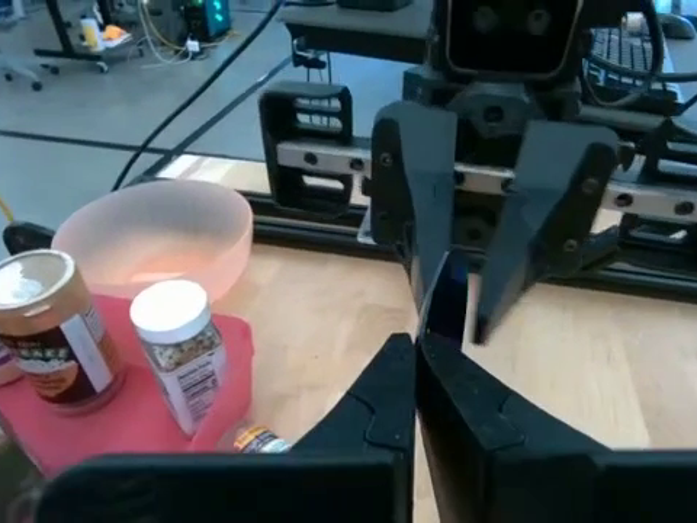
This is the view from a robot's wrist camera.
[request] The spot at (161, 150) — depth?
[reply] 264.5 centimeters or so.
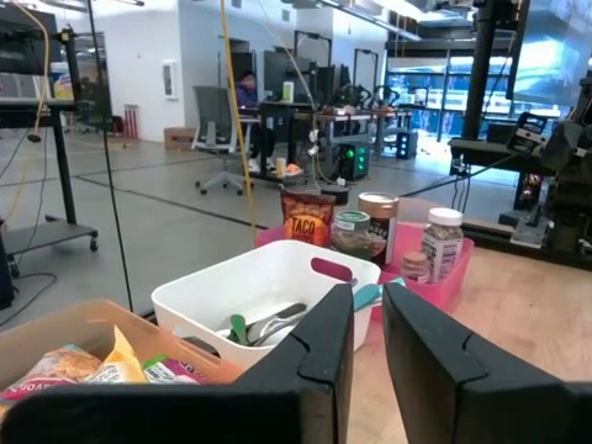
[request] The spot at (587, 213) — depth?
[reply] 61.9 centimeters or so.
